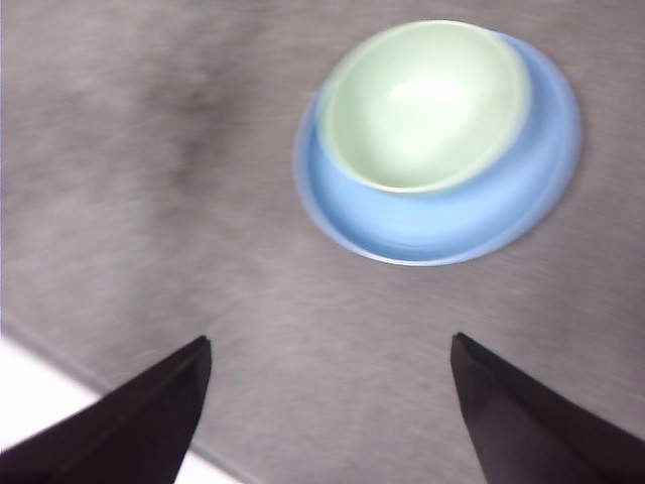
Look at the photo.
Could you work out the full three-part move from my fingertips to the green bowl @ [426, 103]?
right 79 mm, up 42 mm, forward 286 mm

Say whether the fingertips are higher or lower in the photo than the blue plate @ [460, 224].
lower

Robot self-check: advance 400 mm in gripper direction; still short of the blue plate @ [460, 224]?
no

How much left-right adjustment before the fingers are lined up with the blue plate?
right 95 mm

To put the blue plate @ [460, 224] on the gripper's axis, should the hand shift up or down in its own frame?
down

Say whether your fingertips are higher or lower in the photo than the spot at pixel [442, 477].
higher

